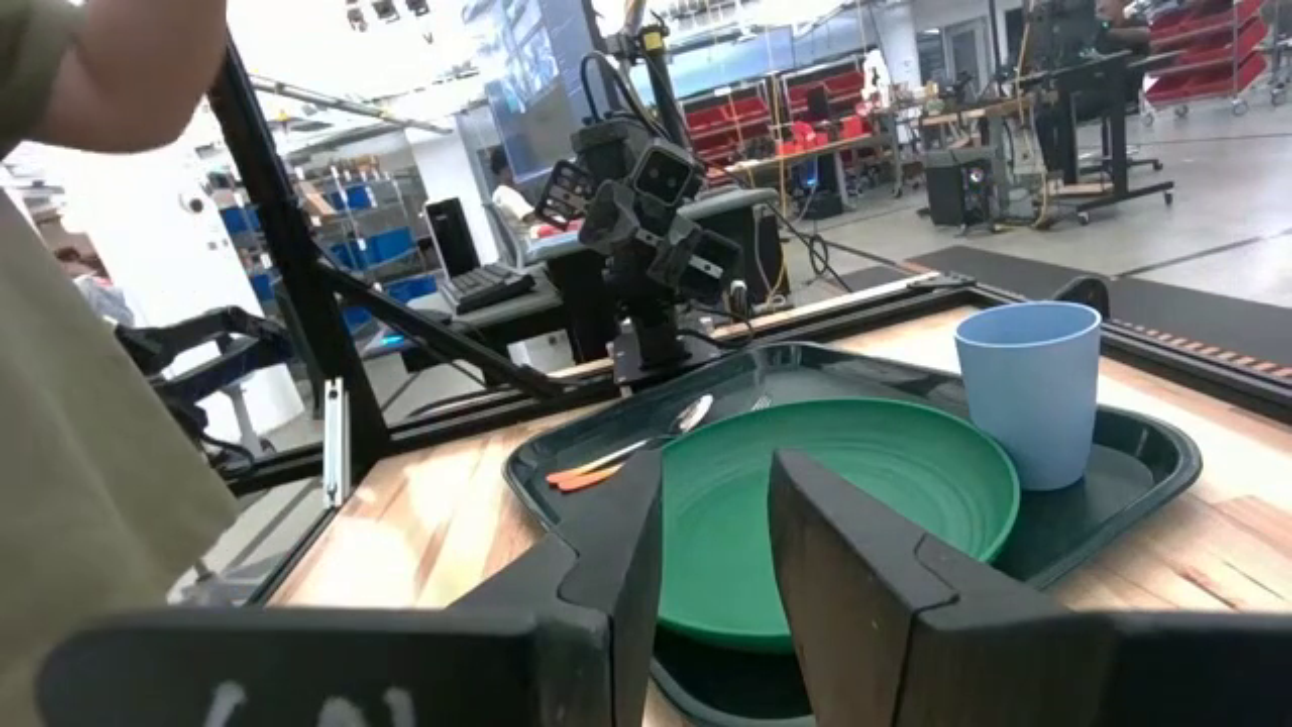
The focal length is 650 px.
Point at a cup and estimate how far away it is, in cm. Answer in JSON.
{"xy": [1030, 384], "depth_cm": 38.1}
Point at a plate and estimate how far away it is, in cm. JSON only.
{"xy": [909, 461], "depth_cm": 42.9}
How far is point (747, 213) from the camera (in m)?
1.343
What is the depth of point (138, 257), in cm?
315.8
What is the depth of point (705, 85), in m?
4.580
